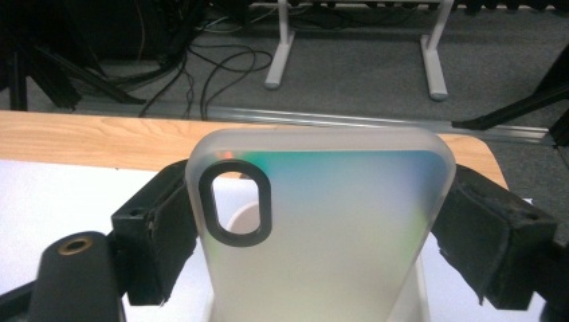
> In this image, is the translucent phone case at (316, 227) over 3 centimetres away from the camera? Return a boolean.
True
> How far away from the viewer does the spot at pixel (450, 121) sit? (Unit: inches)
47.0 inches.
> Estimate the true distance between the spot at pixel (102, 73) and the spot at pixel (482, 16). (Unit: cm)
206.1 centimetres.
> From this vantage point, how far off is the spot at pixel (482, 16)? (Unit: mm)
1690 millimetres.
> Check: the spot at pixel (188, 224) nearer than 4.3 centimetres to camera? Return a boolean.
False
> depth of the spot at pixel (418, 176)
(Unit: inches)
2.8 inches.
